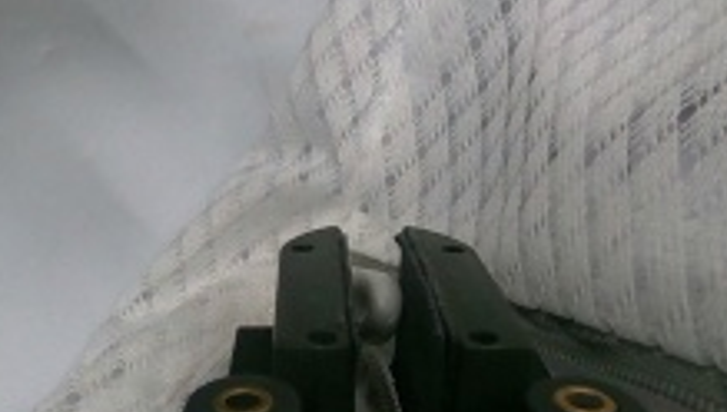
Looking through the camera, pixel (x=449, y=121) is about 0.122 m away.
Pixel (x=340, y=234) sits 0.101 m from the camera.
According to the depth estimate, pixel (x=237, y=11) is 0.168 m from the camera.
